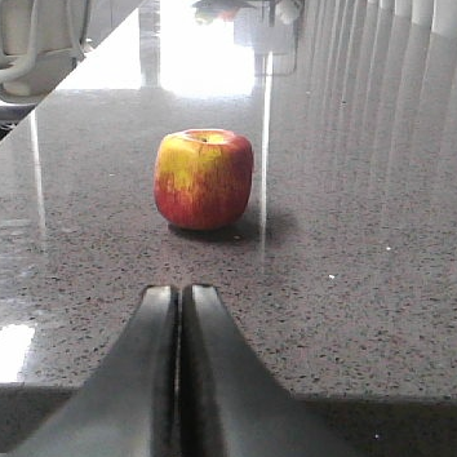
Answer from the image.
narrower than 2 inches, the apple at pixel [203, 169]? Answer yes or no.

No.

